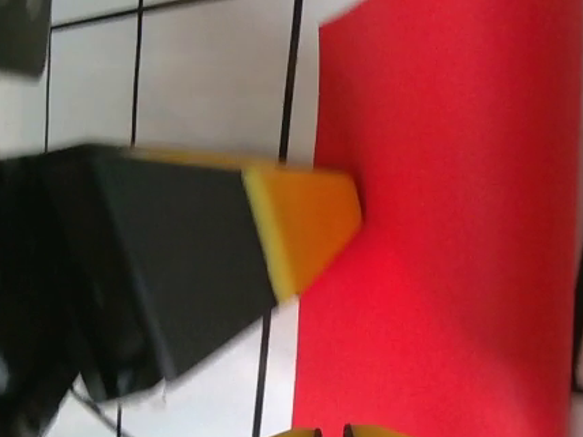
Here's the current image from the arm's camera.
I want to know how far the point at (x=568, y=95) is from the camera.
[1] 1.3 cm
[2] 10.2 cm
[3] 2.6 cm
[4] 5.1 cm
[2] 10.2 cm
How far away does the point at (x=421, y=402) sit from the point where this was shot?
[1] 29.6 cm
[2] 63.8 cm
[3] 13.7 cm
[3] 13.7 cm
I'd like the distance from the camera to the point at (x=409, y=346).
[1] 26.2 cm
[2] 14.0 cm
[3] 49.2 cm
[2] 14.0 cm
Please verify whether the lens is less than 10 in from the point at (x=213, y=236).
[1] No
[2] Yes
[2] Yes
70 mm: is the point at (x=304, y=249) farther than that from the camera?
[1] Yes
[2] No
[1] Yes
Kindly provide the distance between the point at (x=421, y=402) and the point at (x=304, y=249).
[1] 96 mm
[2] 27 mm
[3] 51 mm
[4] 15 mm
[3] 51 mm
